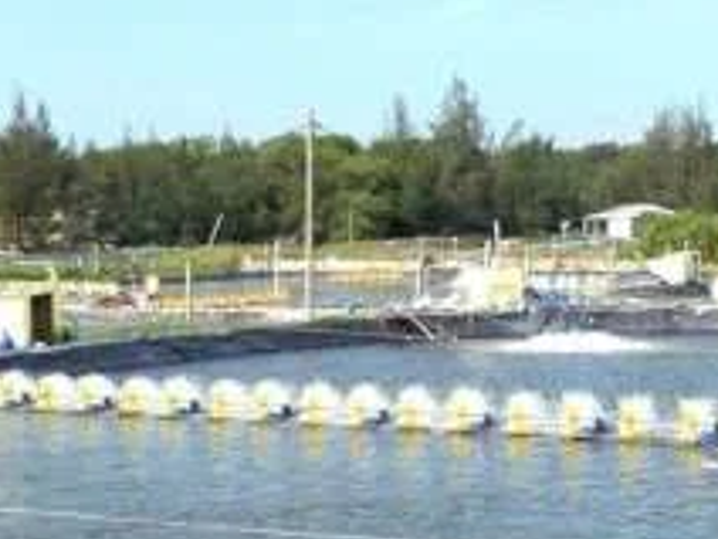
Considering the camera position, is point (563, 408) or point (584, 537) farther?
point (563, 408)

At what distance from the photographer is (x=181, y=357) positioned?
45702mm

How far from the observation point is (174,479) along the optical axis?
27044 mm

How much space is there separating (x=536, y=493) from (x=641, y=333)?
3084 cm

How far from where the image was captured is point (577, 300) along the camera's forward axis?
2618 inches

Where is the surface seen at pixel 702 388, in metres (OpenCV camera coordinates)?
(7.06, 2.45, 40.47)

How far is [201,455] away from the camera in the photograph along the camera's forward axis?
96.9 feet

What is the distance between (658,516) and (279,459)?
24.0 ft

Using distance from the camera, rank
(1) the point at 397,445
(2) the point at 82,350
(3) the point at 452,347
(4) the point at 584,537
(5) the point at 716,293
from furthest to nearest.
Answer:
(5) the point at 716,293, (3) the point at 452,347, (2) the point at 82,350, (1) the point at 397,445, (4) the point at 584,537

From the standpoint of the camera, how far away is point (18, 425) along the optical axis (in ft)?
110

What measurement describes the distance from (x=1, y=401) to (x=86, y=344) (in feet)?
24.6

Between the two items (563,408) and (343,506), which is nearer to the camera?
(343,506)

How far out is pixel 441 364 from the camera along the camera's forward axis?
46.6 m

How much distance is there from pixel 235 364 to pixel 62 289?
2255cm

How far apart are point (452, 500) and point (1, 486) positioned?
6.19 meters

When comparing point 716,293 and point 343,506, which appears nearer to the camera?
point 343,506

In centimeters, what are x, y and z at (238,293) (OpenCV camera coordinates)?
(-466, 92, 7531)

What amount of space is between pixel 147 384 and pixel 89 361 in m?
7.82

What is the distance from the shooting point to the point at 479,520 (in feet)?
77.2

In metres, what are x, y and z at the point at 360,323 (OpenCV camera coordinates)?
(0.04, 1.46, 52.56)

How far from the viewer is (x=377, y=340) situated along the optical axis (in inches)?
2067

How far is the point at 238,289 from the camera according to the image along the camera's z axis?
79001 millimetres

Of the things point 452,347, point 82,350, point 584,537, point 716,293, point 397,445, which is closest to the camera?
point 584,537
